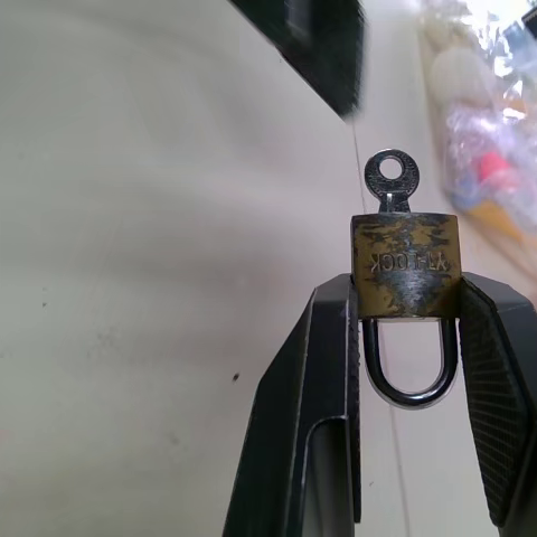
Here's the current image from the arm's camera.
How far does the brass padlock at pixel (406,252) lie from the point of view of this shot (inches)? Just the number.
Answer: 4
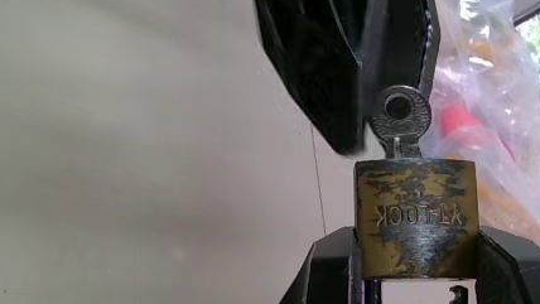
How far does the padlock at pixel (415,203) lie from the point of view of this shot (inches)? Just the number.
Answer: 4
